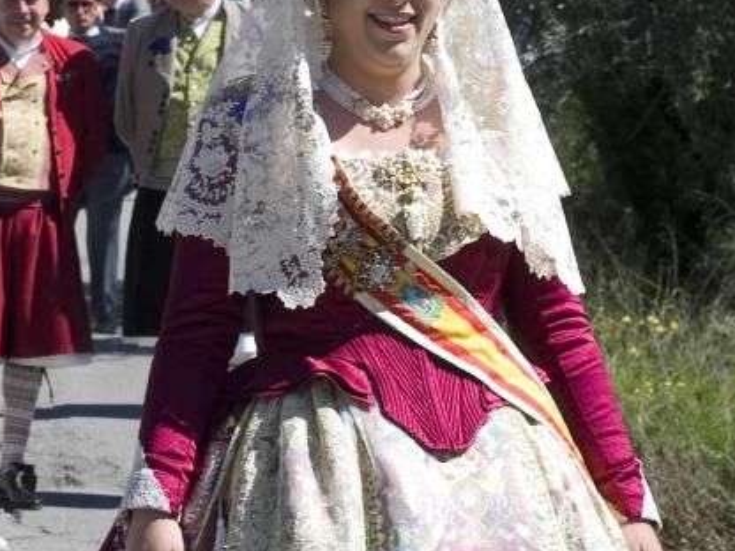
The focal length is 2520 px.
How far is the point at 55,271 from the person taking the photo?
8.95 m

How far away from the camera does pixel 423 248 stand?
3915 millimetres

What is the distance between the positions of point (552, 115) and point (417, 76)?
9.85m

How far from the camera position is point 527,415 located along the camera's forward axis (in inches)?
152

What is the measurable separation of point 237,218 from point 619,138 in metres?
10.9

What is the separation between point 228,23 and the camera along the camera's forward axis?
10656mm

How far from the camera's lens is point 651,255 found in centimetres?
1417

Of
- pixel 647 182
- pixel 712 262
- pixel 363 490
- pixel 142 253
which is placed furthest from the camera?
pixel 647 182

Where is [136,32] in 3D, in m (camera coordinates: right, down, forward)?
(-1.02, -1.07, 11.07)

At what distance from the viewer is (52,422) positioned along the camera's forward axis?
10.9 m

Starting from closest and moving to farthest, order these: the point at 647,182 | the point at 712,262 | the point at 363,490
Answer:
the point at 363,490
the point at 712,262
the point at 647,182

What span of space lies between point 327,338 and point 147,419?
30cm

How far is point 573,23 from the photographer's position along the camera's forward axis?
11.9 meters

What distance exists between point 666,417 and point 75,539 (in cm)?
203

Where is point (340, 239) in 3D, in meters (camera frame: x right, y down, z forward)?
(-0.04, -0.06, 3.87)

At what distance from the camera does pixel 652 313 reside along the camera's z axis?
37.7 feet

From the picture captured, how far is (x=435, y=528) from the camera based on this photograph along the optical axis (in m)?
3.68

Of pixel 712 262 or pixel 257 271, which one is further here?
pixel 712 262

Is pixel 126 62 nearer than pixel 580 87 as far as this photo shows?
Yes

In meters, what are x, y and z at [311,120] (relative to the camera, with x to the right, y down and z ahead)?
(-0.09, -0.24, 3.90)

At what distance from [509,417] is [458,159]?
419 millimetres

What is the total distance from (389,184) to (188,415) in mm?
486
